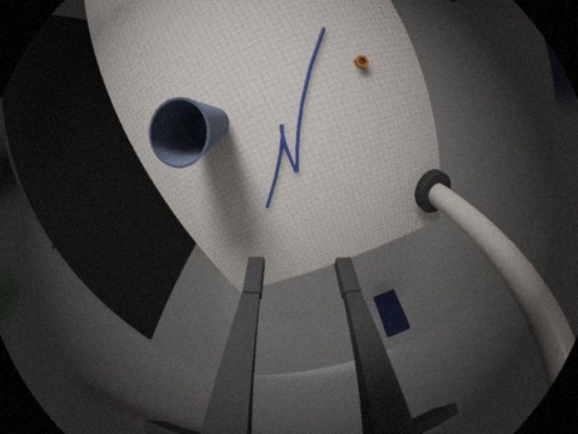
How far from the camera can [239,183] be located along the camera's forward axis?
1.024ft

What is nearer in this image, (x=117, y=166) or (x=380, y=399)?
(x=380, y=399)

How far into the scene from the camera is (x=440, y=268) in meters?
1.722

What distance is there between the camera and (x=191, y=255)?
150.5 cm

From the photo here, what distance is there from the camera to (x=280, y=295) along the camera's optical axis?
5.831 ft

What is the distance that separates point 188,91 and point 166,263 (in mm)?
633

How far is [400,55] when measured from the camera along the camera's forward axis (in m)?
0.197

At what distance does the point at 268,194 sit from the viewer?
12.75 inches

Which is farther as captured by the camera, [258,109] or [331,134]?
[331,134]

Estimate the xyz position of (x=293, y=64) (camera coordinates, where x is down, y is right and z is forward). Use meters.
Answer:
(-0.217, 0.007, 0.218)

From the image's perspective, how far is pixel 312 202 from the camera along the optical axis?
0.332 metres

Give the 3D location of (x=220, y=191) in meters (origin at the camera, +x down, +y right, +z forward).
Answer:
(-0.044, -0.117, 0.318)

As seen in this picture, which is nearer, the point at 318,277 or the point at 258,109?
the point at 258,109

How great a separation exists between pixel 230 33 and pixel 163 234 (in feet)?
2.371

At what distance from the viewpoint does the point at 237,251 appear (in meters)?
0.387

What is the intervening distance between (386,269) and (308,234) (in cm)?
163.9

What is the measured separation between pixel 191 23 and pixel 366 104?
0.309 meters

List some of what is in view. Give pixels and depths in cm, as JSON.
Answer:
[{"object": "cup", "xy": [185, 130], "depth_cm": 22.4}, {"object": "nut", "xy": [363, 59], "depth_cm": 20.5}]
